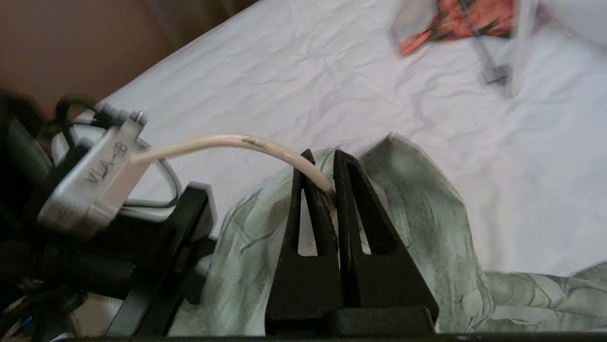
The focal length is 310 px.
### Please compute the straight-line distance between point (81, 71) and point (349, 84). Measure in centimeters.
134.9 cm

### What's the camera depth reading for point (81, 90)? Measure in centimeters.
142.1 cm

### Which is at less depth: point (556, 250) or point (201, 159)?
point (556, 250)

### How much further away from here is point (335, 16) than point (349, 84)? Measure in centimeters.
10.2 cm

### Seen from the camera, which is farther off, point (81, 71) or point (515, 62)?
point (81, 71)

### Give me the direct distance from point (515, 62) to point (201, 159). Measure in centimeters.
67.7 cm

